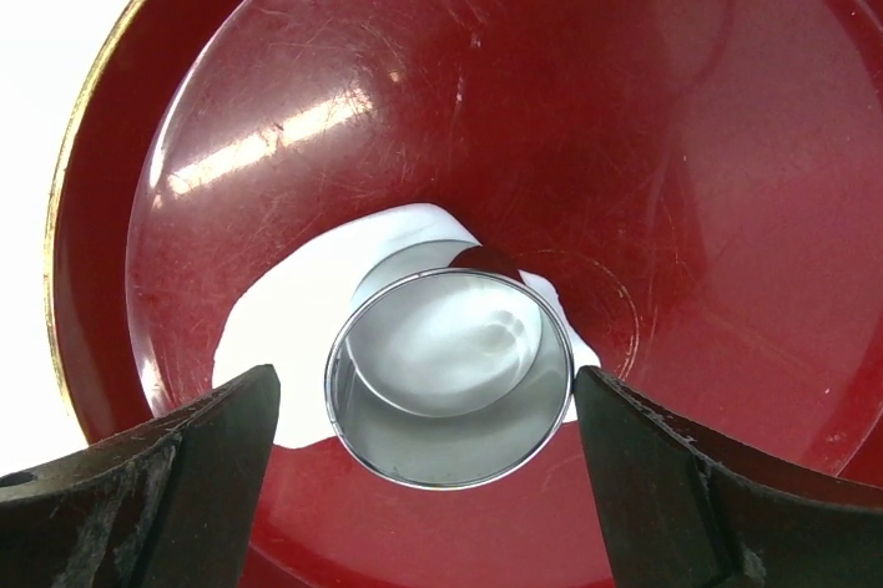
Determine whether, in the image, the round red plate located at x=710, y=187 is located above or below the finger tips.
above
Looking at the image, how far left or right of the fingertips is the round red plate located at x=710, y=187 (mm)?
92 millimeters to the right
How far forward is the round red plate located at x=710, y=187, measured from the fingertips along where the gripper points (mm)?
61 millimeters
